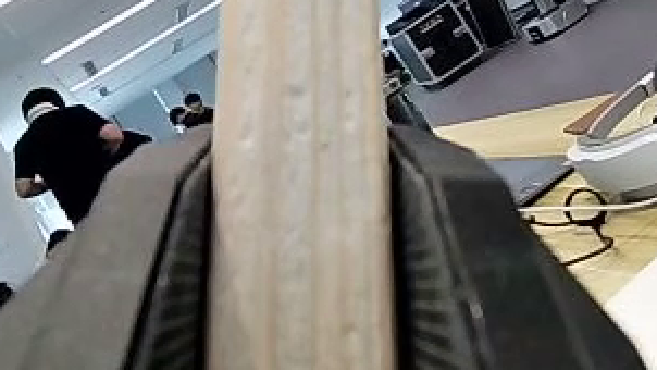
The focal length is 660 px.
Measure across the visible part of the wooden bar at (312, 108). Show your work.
True size ~ 2.0 cm
Opposite edges: (219, 105), (382, 111)
Apparent size = sqrt((382 - 219)**2 + (111 - 105)**2) = 163 px
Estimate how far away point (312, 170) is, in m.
0.076
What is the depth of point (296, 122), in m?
0.078
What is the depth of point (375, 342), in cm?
7.0
